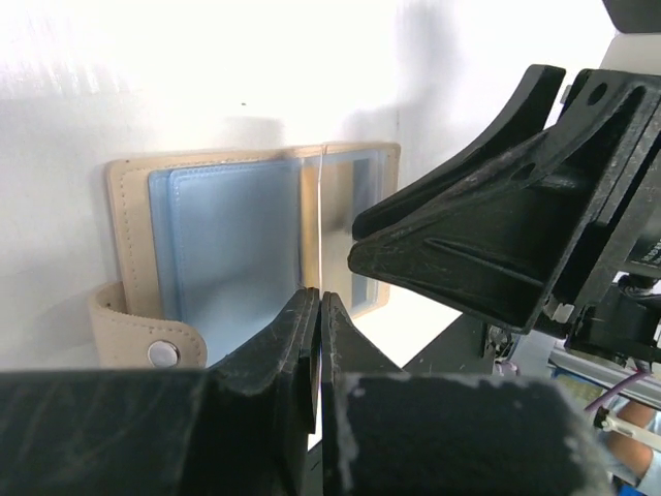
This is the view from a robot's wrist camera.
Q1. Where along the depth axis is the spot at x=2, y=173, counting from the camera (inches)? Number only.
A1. 4.4

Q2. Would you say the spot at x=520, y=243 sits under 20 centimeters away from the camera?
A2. Yes

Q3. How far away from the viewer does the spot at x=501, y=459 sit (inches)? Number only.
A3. 1.2

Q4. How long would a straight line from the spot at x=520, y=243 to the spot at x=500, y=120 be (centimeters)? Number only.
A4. 6.9

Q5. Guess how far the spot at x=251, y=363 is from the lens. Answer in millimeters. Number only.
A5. 79

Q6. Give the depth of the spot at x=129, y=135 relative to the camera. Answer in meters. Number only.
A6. 0.133

